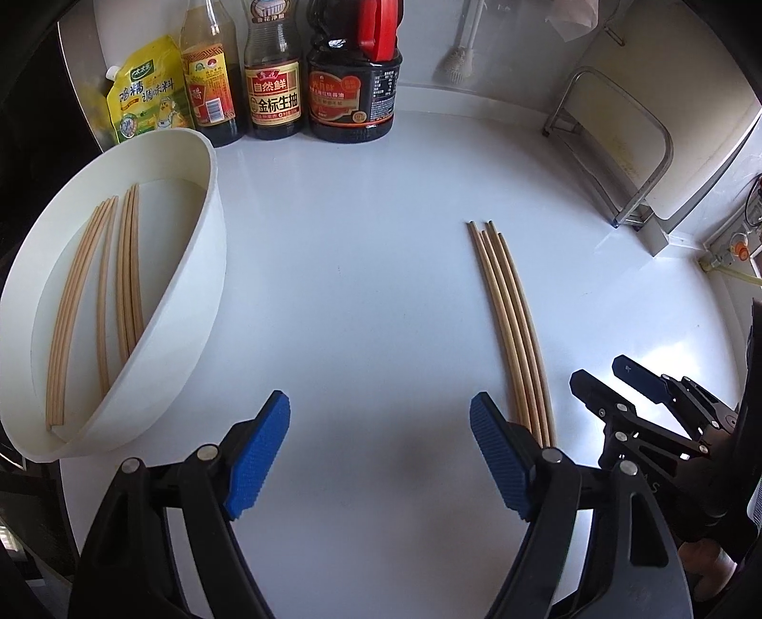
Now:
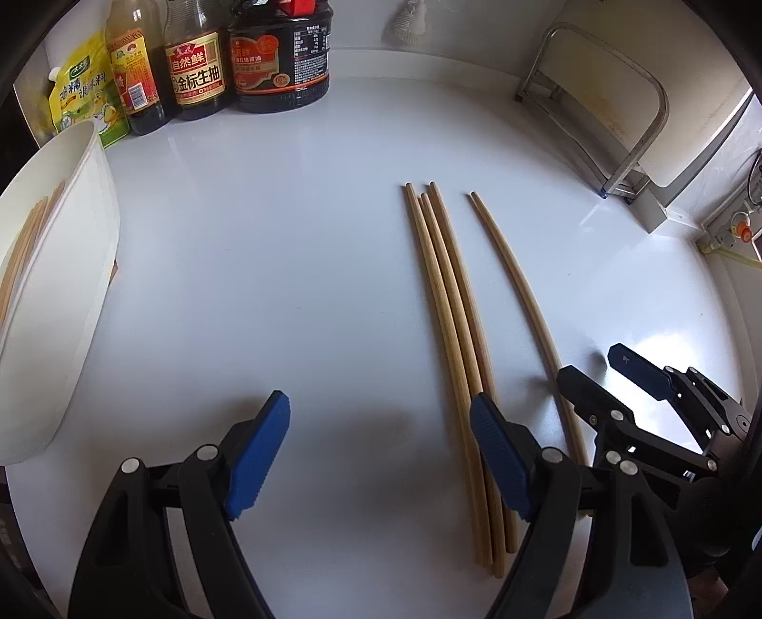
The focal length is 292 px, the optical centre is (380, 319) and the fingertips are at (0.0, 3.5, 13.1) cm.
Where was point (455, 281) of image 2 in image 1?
[512, 304]
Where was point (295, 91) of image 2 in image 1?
[368, 126]
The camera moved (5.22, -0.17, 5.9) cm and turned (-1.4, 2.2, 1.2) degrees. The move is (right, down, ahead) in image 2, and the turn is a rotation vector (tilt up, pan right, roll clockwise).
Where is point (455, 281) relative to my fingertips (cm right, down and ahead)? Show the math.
Match in image 1: (512, 304)
Lens distortion: too large to triangulate
Depth by eye ≈ 15.9 cm
Right of the camera = (x - centre x) × depth / focal length = (455 - 380) × 15.9 / 292 = 4.1 cm
Down from the camera = (y - centre y) × depth / focal length = (281 - 319) × 15.9 / 292 = -2.1 cm
Offset = (right, down, depth) - fingertips = (4.1, -2.1, 15.9) - (0.0, 3.5, 13.1) = (4.1, -5.6, 2.8) cm
Between the fingers? no
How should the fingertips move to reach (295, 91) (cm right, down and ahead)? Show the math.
Match in image 1: (368, 126)
Lens distortion: too large to triangulate
Depth by eye ≈ 20.1 cm
Right of the camera ≈ -7.9 cm
Down from the camera ≈ -21.2 cm
Offset = (right, down, depth) - fingertips = (-7.9, -21.2, 20.1) - (0.0, 3.5, 13.1) = (-7.9, -24.7, 7.0) cm
Between the fingers? no
